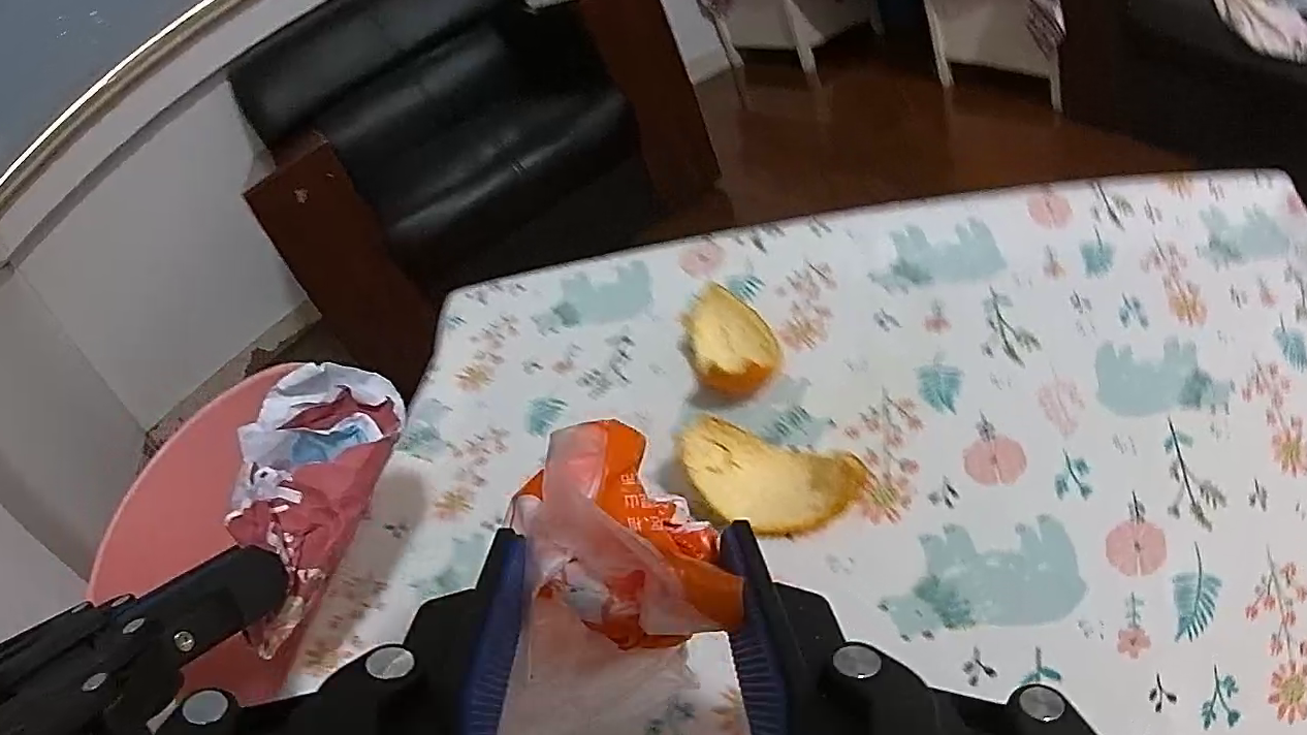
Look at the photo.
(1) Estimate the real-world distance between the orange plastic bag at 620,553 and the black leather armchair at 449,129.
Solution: 152.1cm
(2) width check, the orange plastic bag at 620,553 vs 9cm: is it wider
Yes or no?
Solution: no
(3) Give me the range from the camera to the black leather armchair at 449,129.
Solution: 142.5cm
